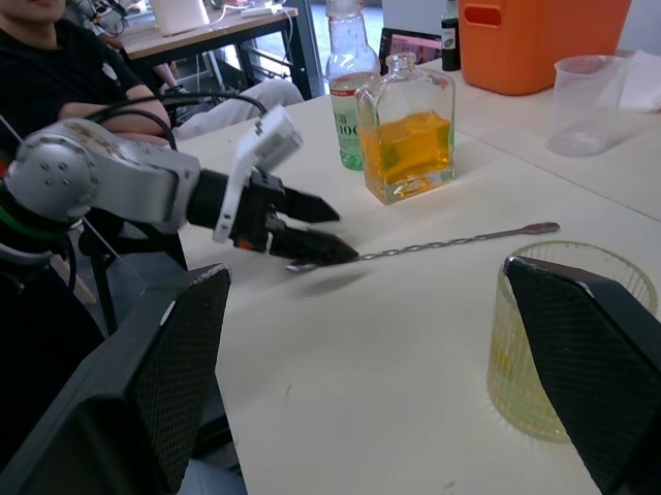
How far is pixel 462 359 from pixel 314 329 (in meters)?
0.11

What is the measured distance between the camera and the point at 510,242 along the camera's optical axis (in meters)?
0.36

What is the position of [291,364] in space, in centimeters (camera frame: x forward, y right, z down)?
(30.1, -2.9, 8.9)

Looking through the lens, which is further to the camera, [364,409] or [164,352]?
[364,409]

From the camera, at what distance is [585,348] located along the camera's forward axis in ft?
0.24

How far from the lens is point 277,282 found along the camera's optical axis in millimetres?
375

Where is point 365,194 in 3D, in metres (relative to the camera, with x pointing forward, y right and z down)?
(0.473, 0.040, -0.059)

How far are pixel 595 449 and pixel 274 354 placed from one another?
0.855 ft

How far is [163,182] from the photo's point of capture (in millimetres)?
296

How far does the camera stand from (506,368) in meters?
0.22

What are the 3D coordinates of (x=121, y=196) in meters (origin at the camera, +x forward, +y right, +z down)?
(0.293, -0.153, -0.035)

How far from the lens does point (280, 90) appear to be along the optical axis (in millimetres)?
1118

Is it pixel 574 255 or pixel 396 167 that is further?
pixel 396 167

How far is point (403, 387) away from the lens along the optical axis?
10.76 inches

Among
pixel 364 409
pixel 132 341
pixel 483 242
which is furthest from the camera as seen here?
pixel 483 242

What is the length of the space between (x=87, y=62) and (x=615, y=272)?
3.961 feet

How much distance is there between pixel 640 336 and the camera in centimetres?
6.4

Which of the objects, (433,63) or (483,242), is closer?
(483,242)

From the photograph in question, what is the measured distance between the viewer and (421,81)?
0.40m

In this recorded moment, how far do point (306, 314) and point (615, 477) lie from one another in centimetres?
28.0

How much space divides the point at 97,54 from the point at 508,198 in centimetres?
109.0

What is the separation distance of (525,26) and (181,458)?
63.8 cm

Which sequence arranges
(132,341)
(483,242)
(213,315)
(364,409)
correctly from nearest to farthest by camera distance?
(132,341)
(213,315)
(364,409)
(483,242)
